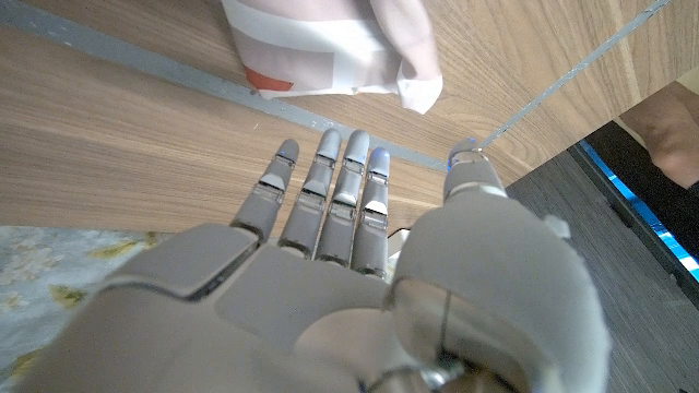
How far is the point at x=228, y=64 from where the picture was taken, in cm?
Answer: About 20.3 cm.
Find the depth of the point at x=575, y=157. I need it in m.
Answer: About 1.447 m.
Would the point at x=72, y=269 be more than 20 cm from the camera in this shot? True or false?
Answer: True.
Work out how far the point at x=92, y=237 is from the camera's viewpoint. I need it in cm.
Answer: About 31.8 cm.
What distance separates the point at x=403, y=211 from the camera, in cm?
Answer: About 52.2 cm.
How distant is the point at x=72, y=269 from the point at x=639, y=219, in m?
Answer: About 2.012 m.
